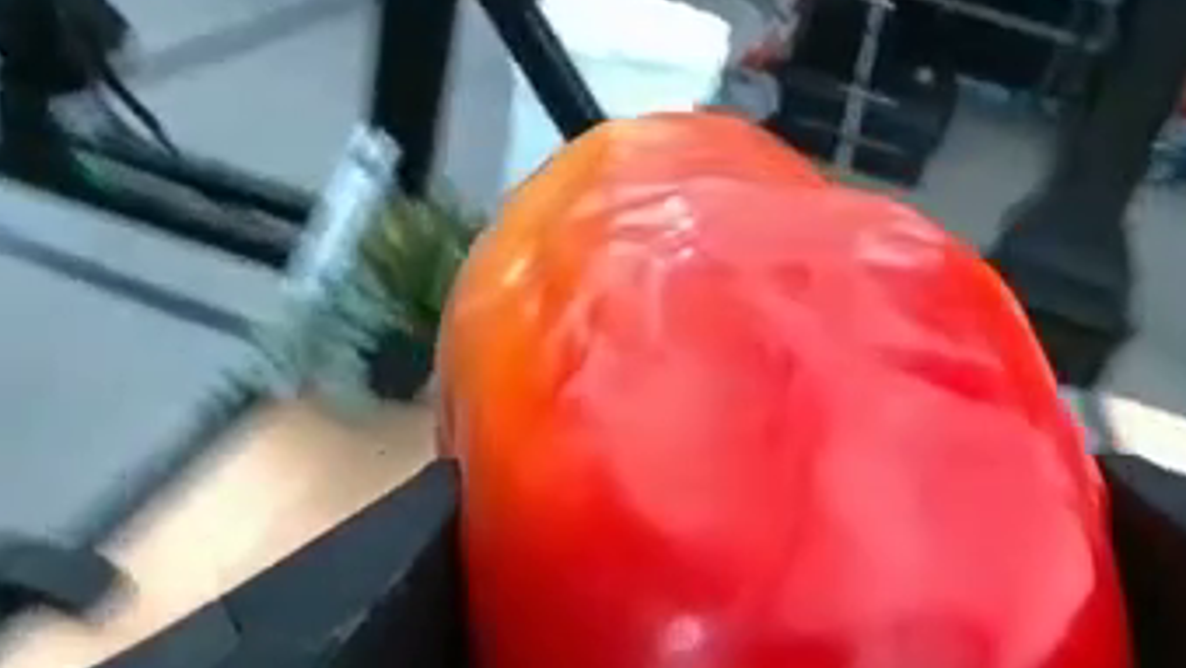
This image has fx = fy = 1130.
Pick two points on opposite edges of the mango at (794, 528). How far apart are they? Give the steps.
Real span ≈ 5.0 cm
Opposite edges: (465, 572), (1103, 488)
Span in pixels = sqrt((1103 - 465)^2 + (572 - 488)^2) = 644 px
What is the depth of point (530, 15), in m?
0.578
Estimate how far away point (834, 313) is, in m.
0.086
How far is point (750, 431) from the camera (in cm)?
7.8
